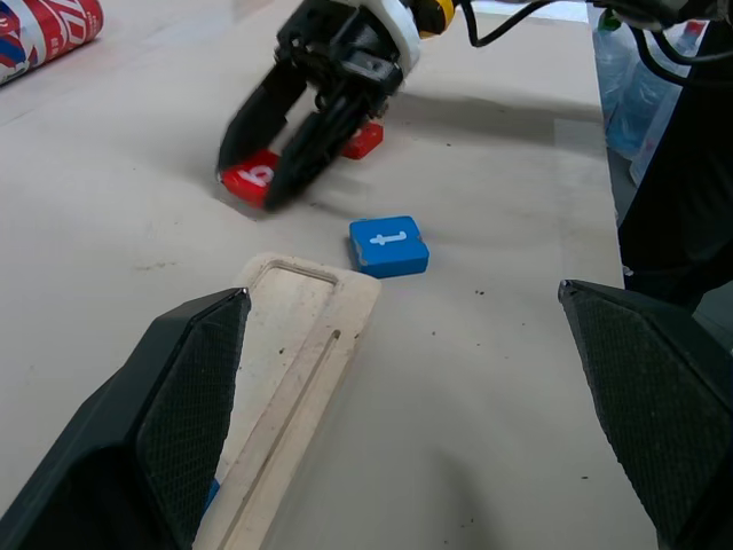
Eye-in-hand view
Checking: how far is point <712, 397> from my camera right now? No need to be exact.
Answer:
Point <712, 397> appears at a camera distance of 6 cm.
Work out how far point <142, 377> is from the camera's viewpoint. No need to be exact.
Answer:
In camera coordinates, point <142, 377> has a depth of 6 cm.
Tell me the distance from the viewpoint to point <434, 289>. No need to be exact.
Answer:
The camera's distance to point <434, 289> comes out to 19 cm.
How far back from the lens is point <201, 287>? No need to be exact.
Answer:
Judging by eye, point <201, 287> is 19 cm from the camera.
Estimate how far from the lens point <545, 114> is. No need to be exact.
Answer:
The estimated depth of point <545, 114> from the camera is 32 cm.
